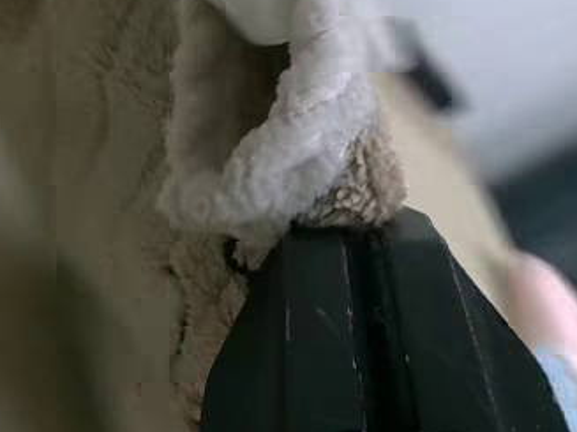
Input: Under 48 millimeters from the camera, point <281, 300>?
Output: nope
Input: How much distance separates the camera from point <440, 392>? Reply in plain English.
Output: In camera coordinates, point <440, 392> has a depth of 62 millimeters.
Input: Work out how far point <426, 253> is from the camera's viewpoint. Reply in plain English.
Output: The distance from the camera to point <426, 253> comes out to 74 millimeters.
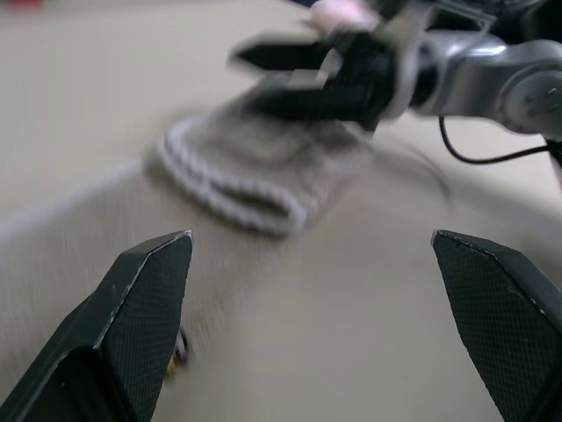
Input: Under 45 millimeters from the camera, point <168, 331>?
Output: nope
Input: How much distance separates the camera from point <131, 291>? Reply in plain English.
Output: In camera coordinates, point <131, 291> has a depth of 65 millimeters.
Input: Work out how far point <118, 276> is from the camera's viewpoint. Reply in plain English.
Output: The distance from the camera to point <118, 276> comes out to 69 millimeters.
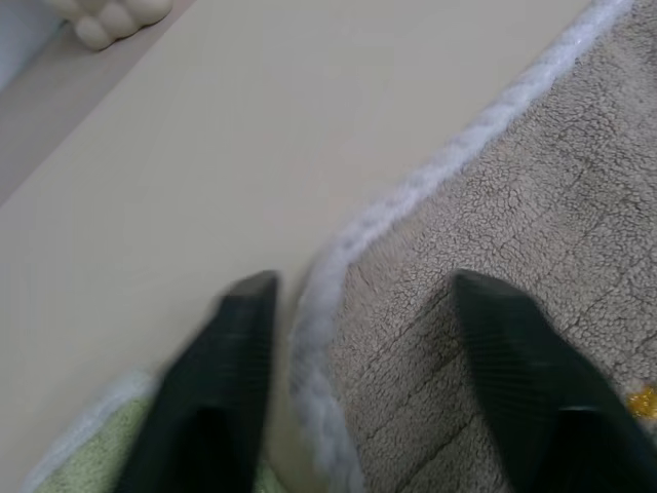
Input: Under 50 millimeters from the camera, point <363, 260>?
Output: nope
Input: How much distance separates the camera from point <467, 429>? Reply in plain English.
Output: In camera coordinates, point <467, 429> has a depth of 85 millimeters.
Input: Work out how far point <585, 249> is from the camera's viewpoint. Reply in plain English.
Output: The distance from the camera to point <585, 249> comes out to 95 millimeters.
